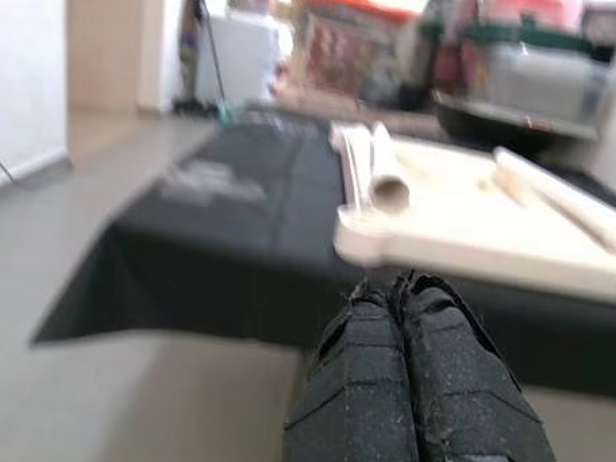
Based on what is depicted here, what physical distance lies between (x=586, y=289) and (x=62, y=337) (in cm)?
52.9

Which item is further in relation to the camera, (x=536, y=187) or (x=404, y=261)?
(x=536, y=187)

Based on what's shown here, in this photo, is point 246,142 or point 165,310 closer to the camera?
point 165,310

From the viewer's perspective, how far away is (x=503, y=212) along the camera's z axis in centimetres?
77.0

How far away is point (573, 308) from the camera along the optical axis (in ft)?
1.782

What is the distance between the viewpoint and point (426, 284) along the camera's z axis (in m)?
0.098

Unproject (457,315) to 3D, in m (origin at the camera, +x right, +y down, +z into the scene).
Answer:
(0.022, 0.013, 0.081)

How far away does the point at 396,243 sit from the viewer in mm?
556

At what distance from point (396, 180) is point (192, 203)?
0.230 m

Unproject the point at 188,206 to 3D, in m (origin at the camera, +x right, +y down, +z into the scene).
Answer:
(-0.131, -0.027, 0.620)

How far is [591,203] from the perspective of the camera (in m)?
0.729

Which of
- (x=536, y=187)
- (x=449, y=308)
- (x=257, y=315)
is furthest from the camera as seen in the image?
(x=536, y=187)

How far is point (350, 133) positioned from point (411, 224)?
43.1 cm

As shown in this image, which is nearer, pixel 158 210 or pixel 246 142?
pixel 158 210

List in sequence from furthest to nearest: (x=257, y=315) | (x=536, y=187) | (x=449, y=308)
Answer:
(x=536, y=187) > (x=257, y=315) > (x=449, y=308)

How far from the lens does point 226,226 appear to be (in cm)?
58.6

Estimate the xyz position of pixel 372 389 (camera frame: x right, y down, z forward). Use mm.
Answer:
(8, 20, 67)

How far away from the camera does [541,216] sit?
796 mm

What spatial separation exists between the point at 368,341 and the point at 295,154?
33.42 inches

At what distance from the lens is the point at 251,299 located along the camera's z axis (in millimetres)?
546

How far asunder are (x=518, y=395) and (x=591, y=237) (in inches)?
28.07

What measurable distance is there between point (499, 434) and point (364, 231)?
1.593 feet

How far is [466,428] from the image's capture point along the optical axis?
60mm
